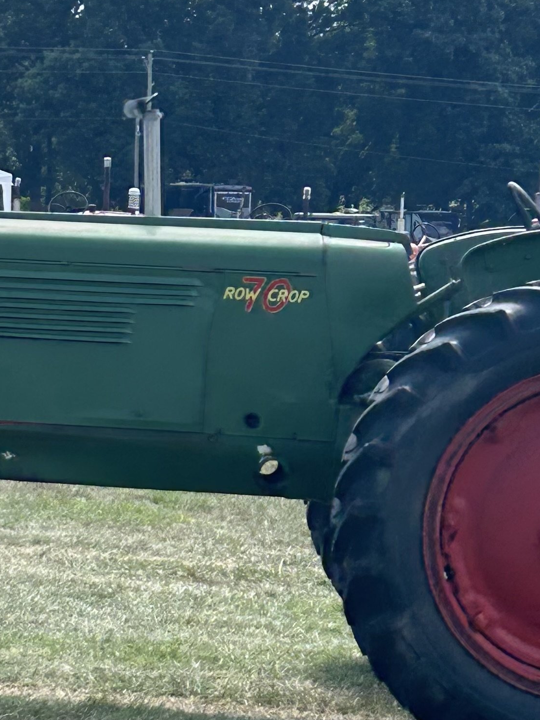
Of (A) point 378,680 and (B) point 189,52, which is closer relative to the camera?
(A) point 378,680

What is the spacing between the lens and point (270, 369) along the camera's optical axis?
5.35m

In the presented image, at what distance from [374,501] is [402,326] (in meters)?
0.92

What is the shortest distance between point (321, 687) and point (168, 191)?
49007 millimetres

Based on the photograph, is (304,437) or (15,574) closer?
(304,437)

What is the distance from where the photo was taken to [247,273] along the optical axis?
17.7 ft

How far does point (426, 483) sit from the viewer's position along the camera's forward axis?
476 cm

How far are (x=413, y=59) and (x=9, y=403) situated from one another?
5604cm

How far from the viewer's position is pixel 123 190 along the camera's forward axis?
6087 centimetres

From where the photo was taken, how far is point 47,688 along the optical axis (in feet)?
18.4

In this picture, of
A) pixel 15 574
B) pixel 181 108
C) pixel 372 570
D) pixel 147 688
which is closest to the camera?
pixel 372 570

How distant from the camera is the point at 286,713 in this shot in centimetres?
546

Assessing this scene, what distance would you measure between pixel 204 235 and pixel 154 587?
2.36m

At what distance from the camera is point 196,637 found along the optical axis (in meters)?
6.45

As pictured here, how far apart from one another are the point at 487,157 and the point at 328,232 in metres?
53.2

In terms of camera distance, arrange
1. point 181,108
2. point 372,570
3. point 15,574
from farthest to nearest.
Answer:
point 181,108, point 15,574, point 372,570

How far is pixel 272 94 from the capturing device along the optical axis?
60.1 m

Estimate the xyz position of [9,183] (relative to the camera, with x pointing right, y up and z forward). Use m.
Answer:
(-4.25, 2.87, 27.38)

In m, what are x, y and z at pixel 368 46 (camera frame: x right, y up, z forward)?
(3.53, 11.25, 60.13)

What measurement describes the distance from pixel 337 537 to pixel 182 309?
1.06 m

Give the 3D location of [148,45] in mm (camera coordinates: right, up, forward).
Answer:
(-4411, 11477, 61379)

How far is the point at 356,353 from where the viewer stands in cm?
537

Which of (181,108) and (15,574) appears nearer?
(15,574)
